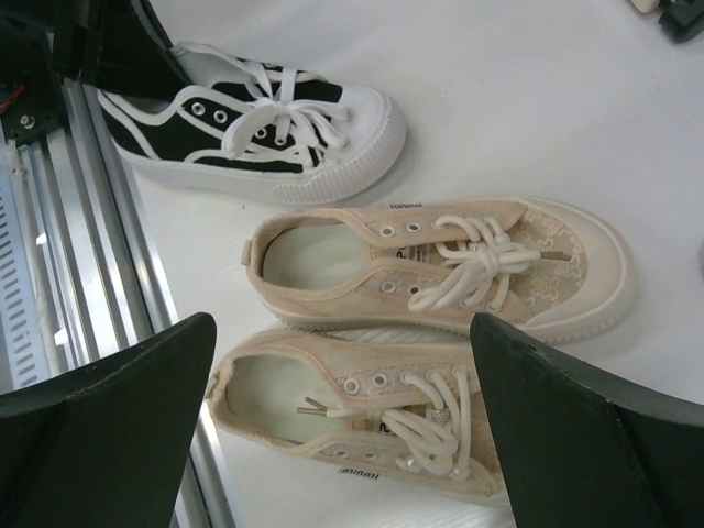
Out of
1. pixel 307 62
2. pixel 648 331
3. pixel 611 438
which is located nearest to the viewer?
pixel 611 438

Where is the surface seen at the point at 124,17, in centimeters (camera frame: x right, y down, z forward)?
(-15.3, -16.8, 28.6)

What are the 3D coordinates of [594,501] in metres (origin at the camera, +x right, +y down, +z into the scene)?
(0.043, 0.042, 0.076)

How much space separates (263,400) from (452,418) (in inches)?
4.49

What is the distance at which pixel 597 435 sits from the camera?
0.246 ft

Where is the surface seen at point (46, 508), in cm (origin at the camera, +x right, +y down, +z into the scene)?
(-4.9, 3.9, 6.9)

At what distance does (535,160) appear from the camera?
0.321 meters

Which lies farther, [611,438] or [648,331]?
[648,331]

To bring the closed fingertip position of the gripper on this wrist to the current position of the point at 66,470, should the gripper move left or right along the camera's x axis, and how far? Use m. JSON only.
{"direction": "left", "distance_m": 0.045}

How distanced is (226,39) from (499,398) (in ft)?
1.417

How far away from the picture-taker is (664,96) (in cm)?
31.0

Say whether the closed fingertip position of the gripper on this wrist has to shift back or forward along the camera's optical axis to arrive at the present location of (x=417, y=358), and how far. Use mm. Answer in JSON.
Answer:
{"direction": "forward", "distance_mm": 100}

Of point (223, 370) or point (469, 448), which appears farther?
point (223, 370)

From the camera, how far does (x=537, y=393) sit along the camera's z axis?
99 mm

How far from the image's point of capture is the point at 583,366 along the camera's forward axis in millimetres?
98

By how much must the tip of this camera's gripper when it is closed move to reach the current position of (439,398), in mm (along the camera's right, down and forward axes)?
(51, 50, 82)

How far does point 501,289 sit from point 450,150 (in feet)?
0.468

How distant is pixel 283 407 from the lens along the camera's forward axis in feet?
0.866

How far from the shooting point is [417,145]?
346mm

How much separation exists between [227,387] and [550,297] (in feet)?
0.638

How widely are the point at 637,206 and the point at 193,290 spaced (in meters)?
0.345

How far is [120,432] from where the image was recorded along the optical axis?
3.48 inches

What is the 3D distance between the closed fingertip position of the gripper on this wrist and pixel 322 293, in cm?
10.6

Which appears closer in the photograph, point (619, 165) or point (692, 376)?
point (692, 376)

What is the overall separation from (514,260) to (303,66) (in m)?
0.275

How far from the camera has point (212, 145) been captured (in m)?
0.318

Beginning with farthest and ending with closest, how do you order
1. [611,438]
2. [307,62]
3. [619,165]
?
1. [307,62]
2. [619,165]
3. [611,438]
